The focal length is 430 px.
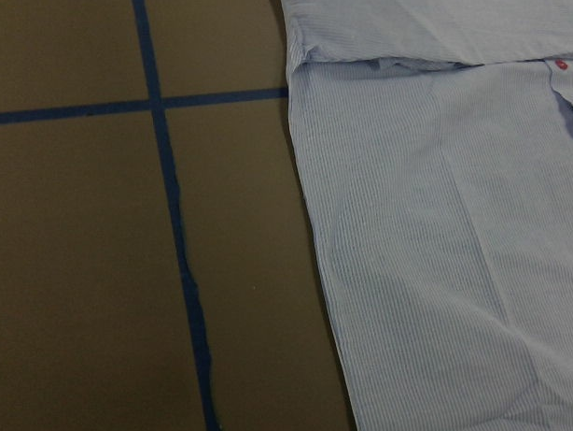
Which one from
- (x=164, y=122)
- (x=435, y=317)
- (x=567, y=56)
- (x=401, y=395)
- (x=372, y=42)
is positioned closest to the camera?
(x=401, y=395)

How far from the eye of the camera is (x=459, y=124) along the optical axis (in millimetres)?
364

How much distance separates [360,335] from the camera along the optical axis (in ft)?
0.95

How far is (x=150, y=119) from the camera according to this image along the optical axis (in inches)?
12.73

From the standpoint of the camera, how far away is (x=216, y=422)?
0.26 metres

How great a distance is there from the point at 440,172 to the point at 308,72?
0.446ft

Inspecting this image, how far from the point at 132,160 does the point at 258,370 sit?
0.550ft

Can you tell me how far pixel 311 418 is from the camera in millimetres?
266

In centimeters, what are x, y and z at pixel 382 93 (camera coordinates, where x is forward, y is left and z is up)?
(36.7, -8.1, 10.3)

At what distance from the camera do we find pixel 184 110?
330 mm

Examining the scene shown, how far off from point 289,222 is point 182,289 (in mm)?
87

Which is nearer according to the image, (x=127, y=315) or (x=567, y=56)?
(x=127, y=315)

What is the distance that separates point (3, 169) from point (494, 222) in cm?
35.5

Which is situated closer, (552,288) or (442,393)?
(442,393)

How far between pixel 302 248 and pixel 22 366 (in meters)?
0.18

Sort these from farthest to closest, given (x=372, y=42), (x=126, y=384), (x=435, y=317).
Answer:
(x=372, y=42), (x=435, y=317), (x=126, y=384)

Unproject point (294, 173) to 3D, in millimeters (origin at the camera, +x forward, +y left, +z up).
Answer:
(327, -6, 32)

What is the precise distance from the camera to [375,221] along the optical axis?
321 mm

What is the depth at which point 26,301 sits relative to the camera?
26.2 cm

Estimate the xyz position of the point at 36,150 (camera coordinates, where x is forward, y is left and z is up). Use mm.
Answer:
(299, 171, 44)

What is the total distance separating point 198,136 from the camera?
1.063ft

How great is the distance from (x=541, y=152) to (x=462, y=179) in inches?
3.37

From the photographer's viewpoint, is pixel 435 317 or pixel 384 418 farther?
pixel 435 317
